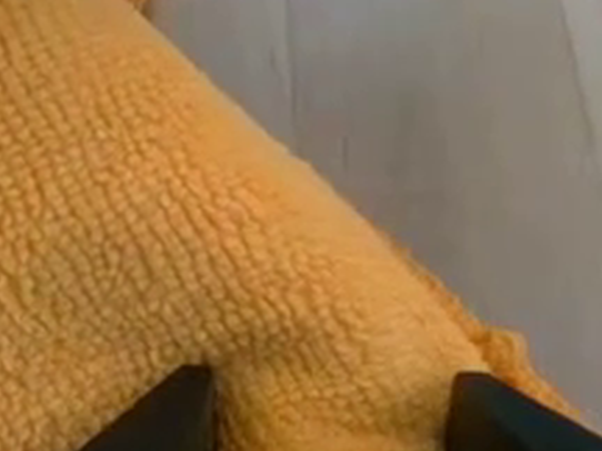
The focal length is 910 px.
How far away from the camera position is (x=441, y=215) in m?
0.143

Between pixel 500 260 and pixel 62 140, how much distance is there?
0.068m

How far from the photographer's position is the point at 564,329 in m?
0.133

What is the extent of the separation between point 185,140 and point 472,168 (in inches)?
2.17

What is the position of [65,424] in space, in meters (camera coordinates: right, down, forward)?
(-0.028, 0.023, 0.102)

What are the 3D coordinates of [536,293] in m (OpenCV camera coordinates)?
(0.034, 0.010, 0.136)

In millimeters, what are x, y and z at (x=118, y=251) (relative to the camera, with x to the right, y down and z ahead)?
(-22, 3, 105)

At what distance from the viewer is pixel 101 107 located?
111 millimetres

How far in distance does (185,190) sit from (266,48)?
0.061m

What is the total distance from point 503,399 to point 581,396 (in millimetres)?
37

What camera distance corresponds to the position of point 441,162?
148 millimetres

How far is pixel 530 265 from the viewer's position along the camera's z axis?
0.454ft

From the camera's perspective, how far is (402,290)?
11.2 centimetres

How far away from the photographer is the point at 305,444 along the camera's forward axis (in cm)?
10.2

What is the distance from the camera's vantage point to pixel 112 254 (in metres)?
0.105

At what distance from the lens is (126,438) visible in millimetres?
80
